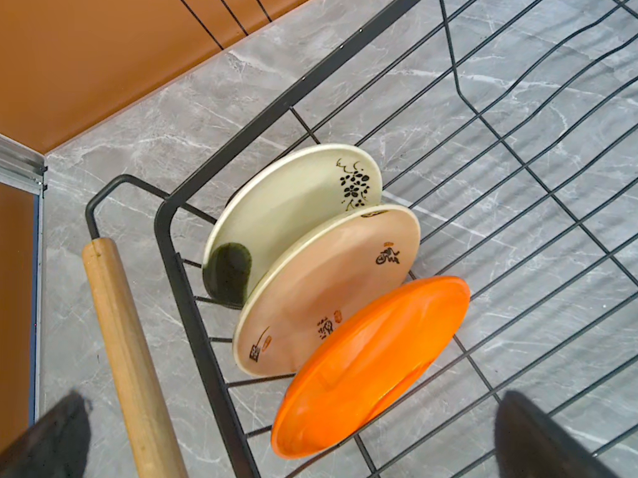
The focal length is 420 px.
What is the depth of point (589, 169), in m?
0.32
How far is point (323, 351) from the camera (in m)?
0.23
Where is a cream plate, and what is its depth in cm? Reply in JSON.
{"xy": [351, 259], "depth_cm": 30.7}
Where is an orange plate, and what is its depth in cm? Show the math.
Position in the image: (380, 350)
Edge pixels: (277, 454), (453, 277)
Apparent size = √((453 − 277)² + (454 − 277)²) = 250 px
Physical size ≈ 14.1 cm
Depth = focal length × physical size / apparent size = 420 × 14.1 / 250 = 23.7 cm
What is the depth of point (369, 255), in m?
0.32
